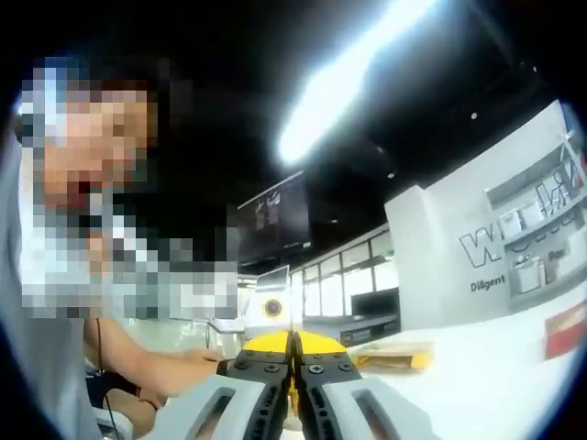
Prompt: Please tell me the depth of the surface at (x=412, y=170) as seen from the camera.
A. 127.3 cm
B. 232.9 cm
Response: B

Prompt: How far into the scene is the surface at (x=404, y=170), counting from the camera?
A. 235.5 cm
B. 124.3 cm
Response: A

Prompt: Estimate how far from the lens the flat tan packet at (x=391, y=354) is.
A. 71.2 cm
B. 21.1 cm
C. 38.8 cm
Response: C

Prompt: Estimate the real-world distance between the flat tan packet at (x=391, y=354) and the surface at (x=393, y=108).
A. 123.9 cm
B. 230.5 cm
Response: B

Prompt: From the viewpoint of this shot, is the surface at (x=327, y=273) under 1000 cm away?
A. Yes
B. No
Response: A

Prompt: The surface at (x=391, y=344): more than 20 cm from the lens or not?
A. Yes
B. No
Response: A

